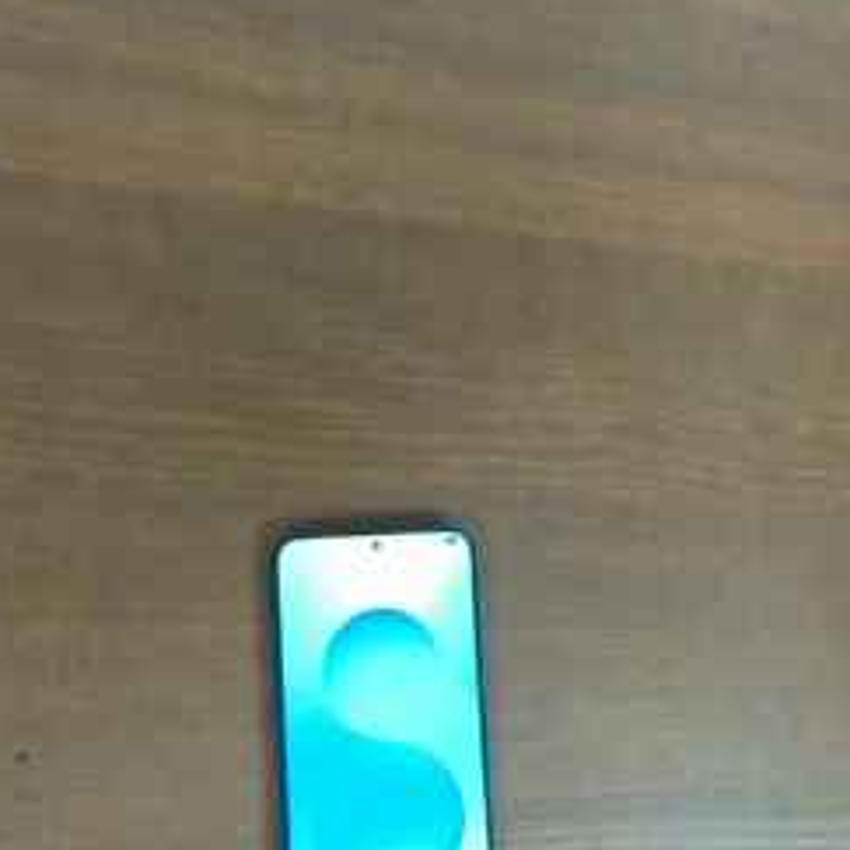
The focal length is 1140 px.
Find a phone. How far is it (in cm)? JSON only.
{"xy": [379, 652], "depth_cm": 40.8}
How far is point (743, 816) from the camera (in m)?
0.459
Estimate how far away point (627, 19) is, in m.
0.495
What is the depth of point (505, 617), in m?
0.436
